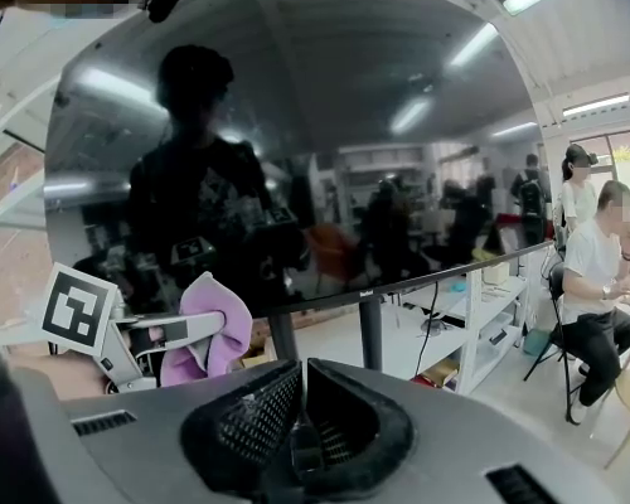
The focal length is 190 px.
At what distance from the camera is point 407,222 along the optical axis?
27.7cm

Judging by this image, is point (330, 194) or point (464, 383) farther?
point (464, 383)

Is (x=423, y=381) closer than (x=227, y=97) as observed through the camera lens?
No

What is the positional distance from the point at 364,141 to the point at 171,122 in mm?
281

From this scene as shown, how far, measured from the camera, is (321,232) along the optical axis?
26.1 centimetres

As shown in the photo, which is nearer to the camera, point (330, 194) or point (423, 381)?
point (330, 194)

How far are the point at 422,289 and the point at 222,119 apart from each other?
1650 mm

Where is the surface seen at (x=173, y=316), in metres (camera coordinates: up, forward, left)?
(-0.065, 0.157, 0.143)

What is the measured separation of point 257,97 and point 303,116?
0.231 feet

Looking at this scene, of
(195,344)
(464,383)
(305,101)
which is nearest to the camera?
(195,344)

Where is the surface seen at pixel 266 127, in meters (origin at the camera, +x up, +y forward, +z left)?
(0.170, 0.230, 0.064)

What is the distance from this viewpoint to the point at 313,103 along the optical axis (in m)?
0.233

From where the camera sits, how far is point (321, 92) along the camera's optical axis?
232 mm

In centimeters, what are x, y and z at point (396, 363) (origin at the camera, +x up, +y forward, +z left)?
(-44.1, 66.1, -33.1)

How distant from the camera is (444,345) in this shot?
2.284 feet

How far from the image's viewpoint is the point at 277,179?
0.243 meters

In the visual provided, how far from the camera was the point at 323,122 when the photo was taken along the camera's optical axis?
0.787 feet

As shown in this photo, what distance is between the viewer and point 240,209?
24.2cm

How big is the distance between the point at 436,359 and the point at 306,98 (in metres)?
0.933

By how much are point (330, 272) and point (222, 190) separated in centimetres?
18.9

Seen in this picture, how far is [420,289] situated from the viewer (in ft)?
4.724

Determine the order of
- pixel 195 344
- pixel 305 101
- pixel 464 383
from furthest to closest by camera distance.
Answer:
pixel 464 383 > pixel 305 101 > pixel 195 344

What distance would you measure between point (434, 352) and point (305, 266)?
2.559ft
